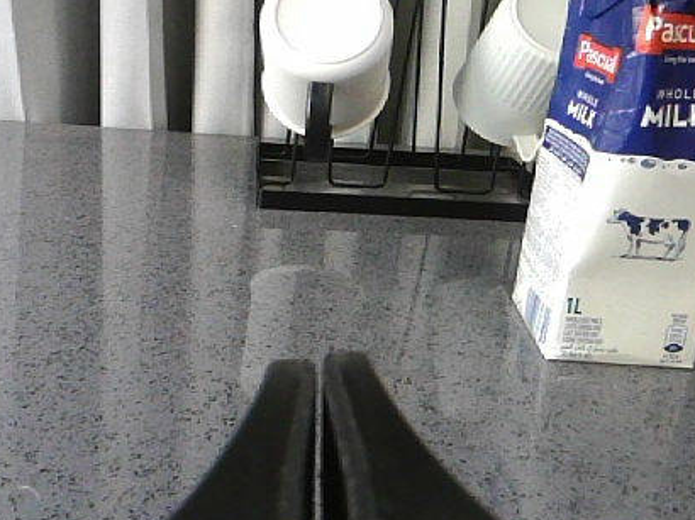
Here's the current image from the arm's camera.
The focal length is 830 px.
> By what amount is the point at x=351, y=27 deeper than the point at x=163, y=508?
21.3 centimeters
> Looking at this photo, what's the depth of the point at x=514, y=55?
52.8 centimeters
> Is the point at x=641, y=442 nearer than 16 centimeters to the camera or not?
No
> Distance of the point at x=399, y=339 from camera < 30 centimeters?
No
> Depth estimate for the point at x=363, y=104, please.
56.1 centimeters
